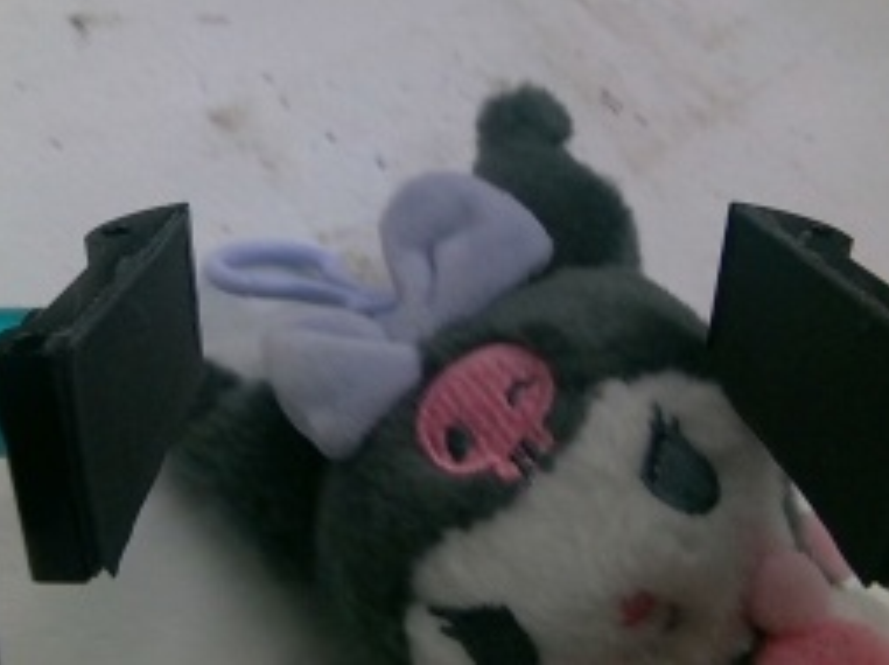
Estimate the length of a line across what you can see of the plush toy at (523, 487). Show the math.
Real span ≈ 5.8 cm
Endpoints: (332, 614), (706, 367)
Span in the image = √((706 - 332)² + (614 - 367)²) = 448 px
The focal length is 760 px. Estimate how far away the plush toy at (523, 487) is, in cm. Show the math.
Depth = focal length × real span / span in the image = 760 × 5.8 / 448 = 9.8 cm
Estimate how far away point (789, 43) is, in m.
0.251
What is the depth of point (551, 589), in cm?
9.0
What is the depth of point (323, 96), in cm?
19.7
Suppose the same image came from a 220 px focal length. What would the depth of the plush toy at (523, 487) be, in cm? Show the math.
Depth = focal length × real span / span in the image = 220 × 5.8 / 448 = 2.8 cm
